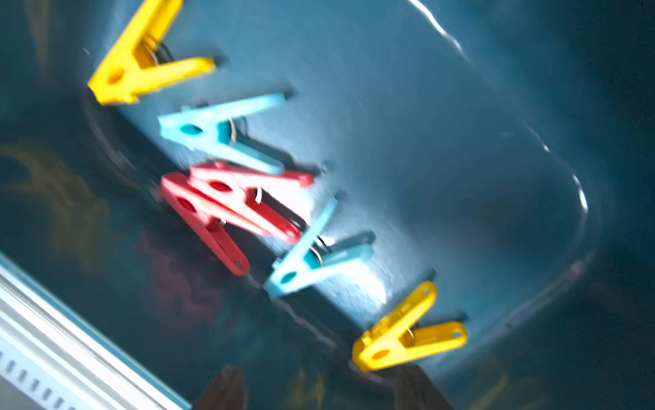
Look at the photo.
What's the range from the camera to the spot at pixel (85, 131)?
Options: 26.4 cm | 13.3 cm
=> 13.3 cm
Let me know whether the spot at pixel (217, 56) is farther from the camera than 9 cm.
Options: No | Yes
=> Yes
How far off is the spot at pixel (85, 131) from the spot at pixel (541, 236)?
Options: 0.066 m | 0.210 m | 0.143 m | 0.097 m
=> 0.210 m
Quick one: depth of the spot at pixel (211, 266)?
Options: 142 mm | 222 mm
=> 142 mm
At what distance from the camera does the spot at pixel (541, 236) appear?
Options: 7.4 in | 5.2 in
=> 5.2 in
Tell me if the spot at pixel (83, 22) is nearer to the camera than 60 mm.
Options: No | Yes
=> No
